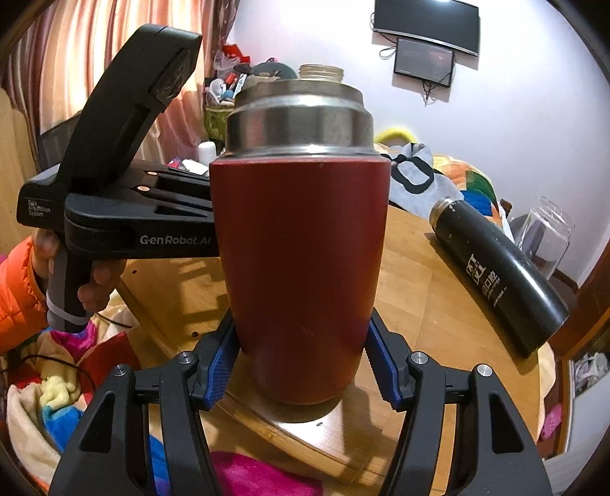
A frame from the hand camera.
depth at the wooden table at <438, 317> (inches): 7
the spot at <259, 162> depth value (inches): 2
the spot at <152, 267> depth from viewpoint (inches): 7
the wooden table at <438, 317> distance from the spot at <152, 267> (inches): 10
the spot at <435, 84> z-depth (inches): 43
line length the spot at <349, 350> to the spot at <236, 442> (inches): 6
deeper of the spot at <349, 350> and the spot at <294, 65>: spot at <294, 65>
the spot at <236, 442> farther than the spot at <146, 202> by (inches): 2
